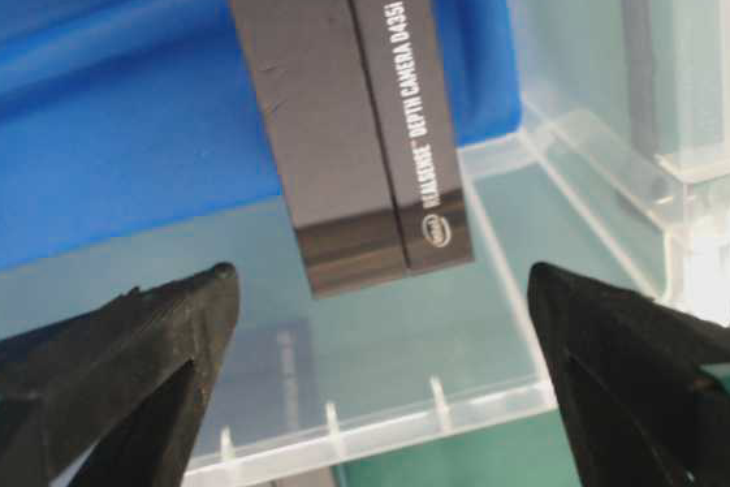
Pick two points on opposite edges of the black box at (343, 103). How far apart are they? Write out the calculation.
Physical span ≈ 5.1 cm
Edge pixels: (262, 123), (442, 79)
Span in pixels = √((442 - 262)² + (123 - 79)²) = 185 px
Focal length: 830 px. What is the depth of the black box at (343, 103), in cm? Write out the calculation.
Depth = focal length · physical span / span in pixels = 830 · 5.1 / 185 = 22.9 cm
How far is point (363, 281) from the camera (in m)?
0.257
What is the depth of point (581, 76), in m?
0.277
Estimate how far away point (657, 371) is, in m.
0.105
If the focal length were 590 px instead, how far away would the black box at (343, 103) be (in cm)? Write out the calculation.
Depth = focal length · physical span / span in pixels = 590 · 5.1 / 185 = 16.3 cm
